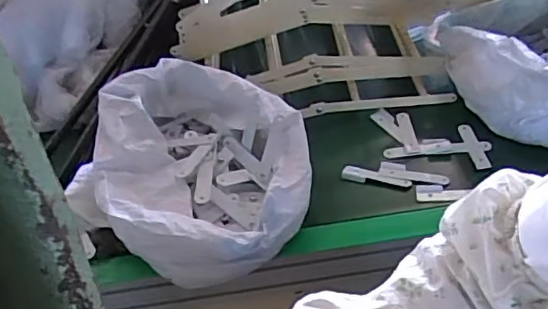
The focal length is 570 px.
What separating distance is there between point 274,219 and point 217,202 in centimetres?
8.8

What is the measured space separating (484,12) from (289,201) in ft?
1.51

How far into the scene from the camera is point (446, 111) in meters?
0.90

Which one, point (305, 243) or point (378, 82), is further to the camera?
point (378, 82)

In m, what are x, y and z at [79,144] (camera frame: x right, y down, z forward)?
(-0.327, -0.016, 0.988)

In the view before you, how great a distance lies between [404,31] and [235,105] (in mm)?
369

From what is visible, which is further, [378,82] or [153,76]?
[378,82]

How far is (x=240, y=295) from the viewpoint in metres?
0.77

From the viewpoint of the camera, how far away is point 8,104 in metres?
0.16

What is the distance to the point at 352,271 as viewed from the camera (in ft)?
2.46

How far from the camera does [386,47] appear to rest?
40.49 inches

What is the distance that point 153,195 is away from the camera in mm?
725

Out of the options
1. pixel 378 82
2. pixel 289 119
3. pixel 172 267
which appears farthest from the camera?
pixel 378 82

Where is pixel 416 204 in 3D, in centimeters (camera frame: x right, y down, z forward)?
(18.9, 6.7, 74.1)

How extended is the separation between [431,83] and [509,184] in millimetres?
611

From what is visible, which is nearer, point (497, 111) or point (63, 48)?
point (497, 111)

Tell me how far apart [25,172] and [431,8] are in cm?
86.1

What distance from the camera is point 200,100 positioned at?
85.6cm

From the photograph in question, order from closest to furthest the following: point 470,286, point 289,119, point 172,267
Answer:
point 470,286 → point 172,267 → point 289,119

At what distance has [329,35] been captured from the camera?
99.9cm

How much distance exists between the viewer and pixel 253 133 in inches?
30.86

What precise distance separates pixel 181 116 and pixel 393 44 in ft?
1.36

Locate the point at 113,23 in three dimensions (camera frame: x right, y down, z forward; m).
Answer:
(-0.290, -0.237, 1.069)
